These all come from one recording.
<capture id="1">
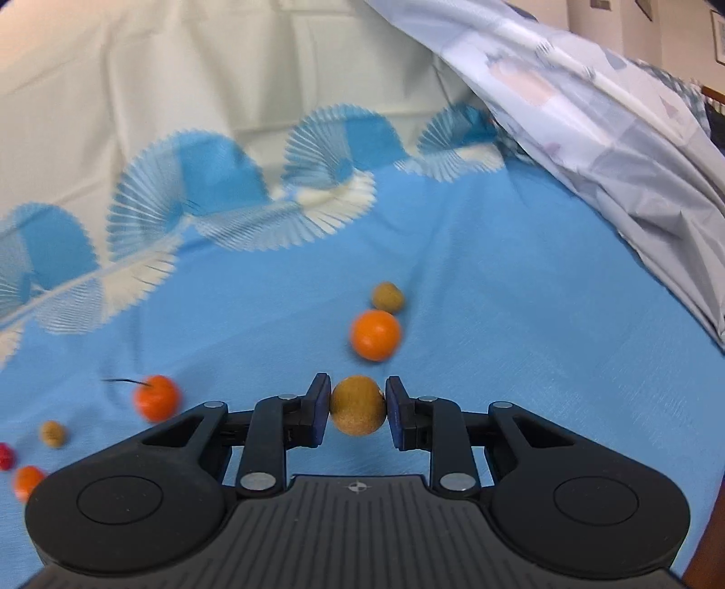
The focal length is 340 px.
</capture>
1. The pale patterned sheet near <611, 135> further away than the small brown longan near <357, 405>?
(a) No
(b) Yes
(b) Yes
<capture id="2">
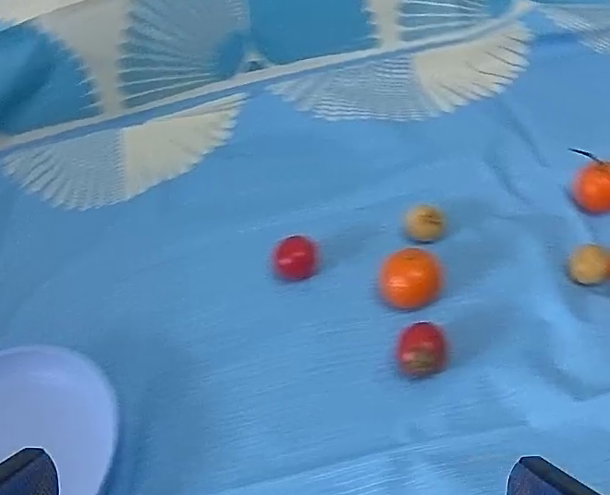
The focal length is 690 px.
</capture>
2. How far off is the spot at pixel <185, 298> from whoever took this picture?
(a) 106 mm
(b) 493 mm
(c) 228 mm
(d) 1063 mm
(b) 493 mm
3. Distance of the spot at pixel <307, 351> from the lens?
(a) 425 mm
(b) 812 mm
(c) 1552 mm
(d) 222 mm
(a) 425 mm
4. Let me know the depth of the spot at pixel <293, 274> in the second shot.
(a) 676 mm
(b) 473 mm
(b) 473 mm
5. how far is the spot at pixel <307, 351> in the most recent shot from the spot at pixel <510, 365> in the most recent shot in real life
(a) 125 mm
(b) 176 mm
(a) 125 mm
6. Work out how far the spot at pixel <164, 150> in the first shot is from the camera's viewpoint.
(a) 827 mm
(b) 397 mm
(b) 397 mm
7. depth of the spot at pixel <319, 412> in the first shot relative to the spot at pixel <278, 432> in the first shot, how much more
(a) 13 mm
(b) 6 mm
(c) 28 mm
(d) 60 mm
(c) 28 mm
